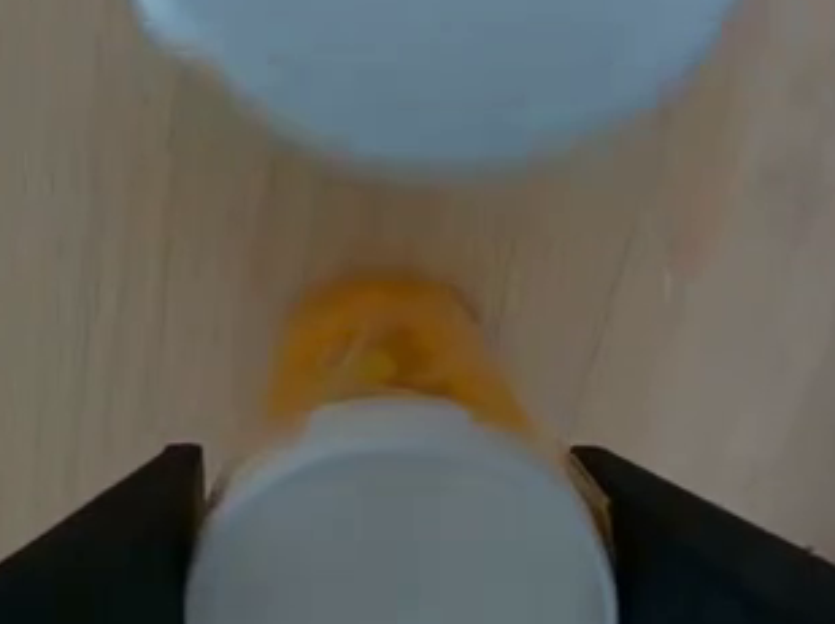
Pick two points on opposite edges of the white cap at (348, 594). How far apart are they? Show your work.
Physical span ≈ 4.2 cm
Opposite edges: (187, 594), (614, 594)
Apparent span = 614 - 187 = 427 px
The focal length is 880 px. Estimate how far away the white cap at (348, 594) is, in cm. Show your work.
Depth = focal length * physical span / apparent span = 880 * 4.2 / 427 = 8.7 cm
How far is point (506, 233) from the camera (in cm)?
14.3
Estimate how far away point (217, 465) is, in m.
0.17
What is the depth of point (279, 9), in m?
0.05
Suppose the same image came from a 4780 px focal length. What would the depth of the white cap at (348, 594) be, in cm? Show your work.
Depth = focal length * physical span / apparent span = 4780 * 4.2 / 427 = 47.0 cm
